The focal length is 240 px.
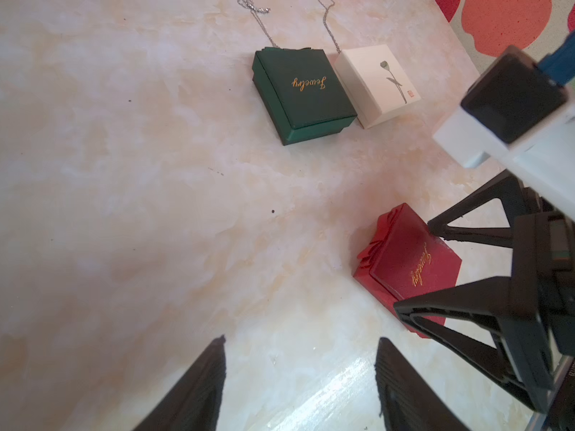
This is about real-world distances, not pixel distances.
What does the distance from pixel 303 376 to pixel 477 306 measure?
0.136 meters

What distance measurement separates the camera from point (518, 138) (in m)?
0.095

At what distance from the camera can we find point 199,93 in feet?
0.773

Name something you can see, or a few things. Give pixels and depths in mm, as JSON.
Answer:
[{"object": "red box", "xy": [409, 261], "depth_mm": 211}]

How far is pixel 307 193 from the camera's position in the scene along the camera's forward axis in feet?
0.798

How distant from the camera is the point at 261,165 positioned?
235 millimetres

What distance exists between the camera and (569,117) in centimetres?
8.5

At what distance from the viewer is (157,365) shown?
165 millimetres

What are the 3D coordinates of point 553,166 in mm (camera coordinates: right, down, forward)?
(110, -19, 92)

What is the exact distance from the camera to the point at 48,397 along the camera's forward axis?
146 millimetres

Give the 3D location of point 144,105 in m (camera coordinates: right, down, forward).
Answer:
(-0.122, -0.089, 0.214)

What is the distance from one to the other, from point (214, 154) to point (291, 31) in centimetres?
20.9

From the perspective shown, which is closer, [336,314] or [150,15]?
[336,314]

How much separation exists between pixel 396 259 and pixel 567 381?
31.0cm

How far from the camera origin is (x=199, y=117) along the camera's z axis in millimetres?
228

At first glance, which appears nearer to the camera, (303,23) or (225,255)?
(225,255)

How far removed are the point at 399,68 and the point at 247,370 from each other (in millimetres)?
364

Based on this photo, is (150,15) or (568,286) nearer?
(568,286)
